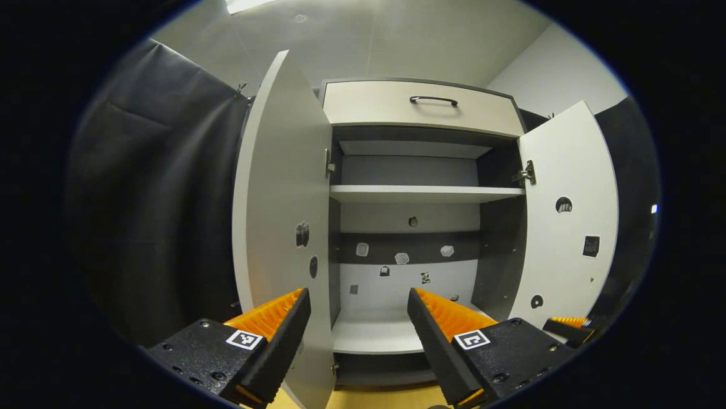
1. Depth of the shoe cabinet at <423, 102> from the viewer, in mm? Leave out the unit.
392
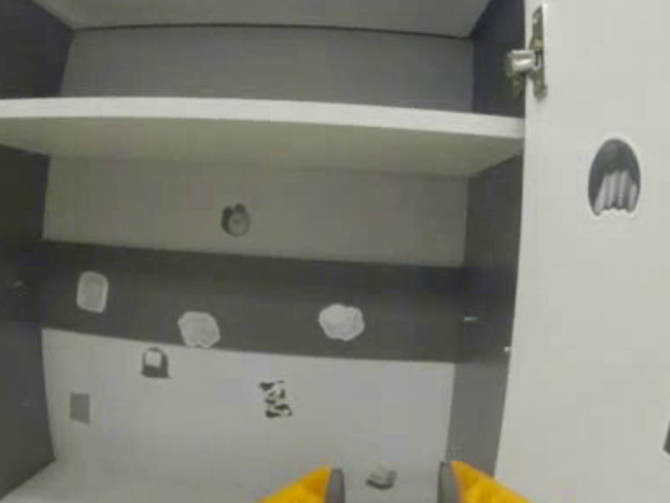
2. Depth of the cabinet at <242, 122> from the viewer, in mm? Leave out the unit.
363
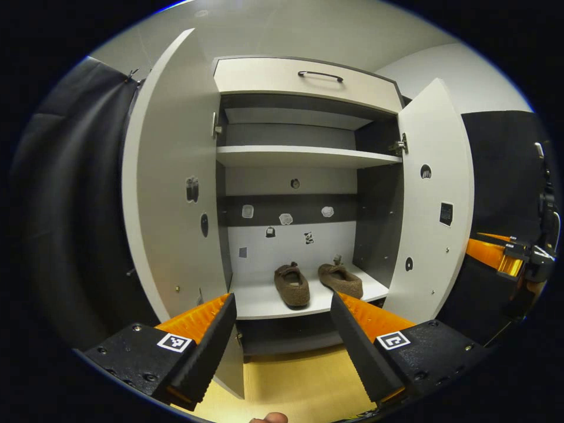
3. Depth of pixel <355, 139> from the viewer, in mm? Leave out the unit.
664
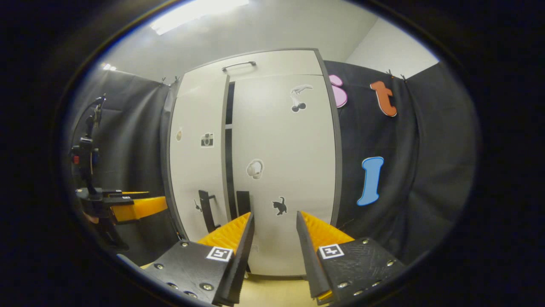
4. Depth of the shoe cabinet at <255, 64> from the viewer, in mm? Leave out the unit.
343
